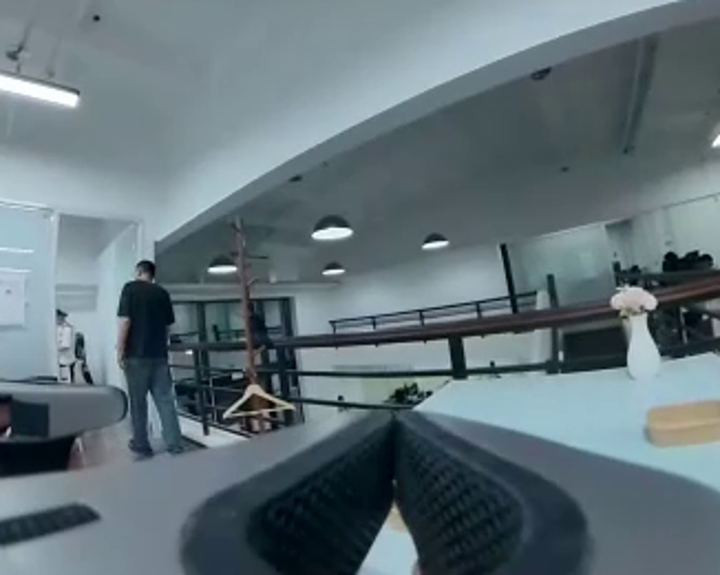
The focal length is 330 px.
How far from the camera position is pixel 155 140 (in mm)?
3396

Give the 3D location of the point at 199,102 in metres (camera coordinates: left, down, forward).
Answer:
(1.760, -1.917, 3.090)

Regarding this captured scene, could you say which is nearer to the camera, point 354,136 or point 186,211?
point 354,136

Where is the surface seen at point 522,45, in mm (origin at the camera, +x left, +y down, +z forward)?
(-719, -1083, 1155)

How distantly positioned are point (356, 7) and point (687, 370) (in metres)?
2.593

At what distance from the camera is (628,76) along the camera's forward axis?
9.477 ft

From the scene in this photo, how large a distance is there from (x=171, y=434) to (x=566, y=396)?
3.397 metres

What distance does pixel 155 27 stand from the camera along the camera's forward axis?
223.8cm

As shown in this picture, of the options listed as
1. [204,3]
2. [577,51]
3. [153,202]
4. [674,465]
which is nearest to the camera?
[674,465]

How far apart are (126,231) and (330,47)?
3.300m

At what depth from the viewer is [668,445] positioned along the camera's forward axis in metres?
0.444

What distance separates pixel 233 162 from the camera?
2582mm

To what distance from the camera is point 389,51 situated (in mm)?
1617

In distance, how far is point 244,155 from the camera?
248.0 centimetres

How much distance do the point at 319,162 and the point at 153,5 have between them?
6.916 ft

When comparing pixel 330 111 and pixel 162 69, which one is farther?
pixel 162 69

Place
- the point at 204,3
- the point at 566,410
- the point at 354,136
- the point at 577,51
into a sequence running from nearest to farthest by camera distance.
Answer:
the point at 566,410 < the point at 577,51 < the point at 354,136 < the point at 204,3

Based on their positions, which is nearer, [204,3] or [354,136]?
[354,136]

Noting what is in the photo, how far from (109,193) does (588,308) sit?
165.42 inches

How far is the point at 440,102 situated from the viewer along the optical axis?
155.6cm

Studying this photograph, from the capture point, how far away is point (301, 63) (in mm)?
2097

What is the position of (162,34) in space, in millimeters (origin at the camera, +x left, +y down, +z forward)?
(1878, -2227, 2324)

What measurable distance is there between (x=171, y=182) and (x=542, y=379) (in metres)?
3.938
